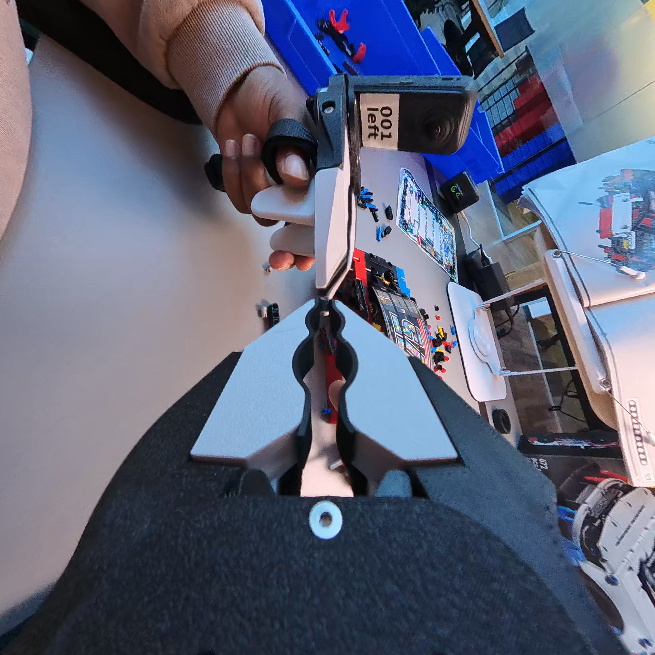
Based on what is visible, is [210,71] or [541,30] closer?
[210,71]

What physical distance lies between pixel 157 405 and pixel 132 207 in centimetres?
14.6

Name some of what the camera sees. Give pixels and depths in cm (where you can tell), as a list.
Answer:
- open instruction booklet (602, 230): 38.6 cm
- small grey pin (323, 314)
- sticker sheet (425, 223): 53.5 cm

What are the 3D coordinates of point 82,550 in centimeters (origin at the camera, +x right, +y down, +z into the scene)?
(-4.4, 4.0, 4.9)

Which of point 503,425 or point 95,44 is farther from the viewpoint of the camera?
point 503,425

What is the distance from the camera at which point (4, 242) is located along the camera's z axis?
6.13 inches

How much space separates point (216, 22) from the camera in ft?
0.621

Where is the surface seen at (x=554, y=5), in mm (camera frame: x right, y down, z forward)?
(2953, -4187, 3575)

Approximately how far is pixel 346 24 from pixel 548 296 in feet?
5.511

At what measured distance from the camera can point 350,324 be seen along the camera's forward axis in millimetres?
112

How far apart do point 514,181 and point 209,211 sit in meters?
5.242

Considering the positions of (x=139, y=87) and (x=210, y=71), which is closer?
(x=210, y=71)

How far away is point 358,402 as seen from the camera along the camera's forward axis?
78mm

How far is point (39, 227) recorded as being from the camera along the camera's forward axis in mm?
167

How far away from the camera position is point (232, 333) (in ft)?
0.744

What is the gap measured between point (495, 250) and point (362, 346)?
3919 mm

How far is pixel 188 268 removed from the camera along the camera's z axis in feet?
0.716

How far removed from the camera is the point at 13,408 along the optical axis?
5.54 inches
